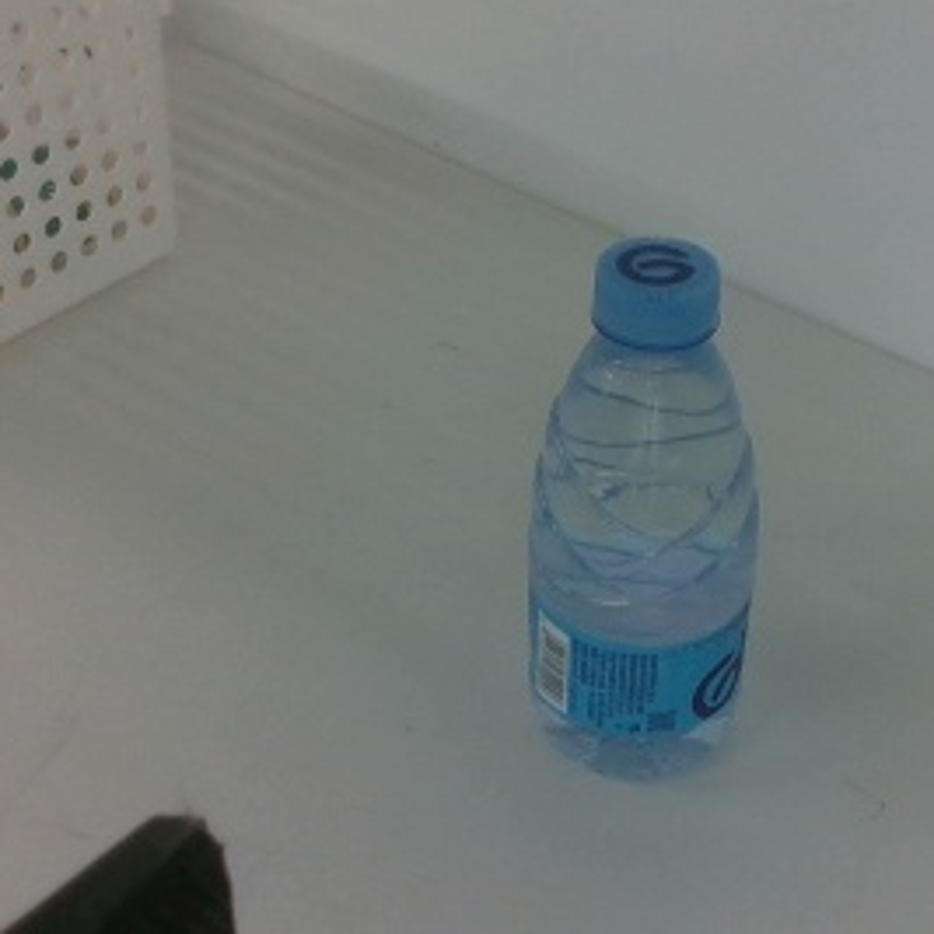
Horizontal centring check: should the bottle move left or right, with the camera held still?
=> left
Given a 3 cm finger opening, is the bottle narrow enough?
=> no
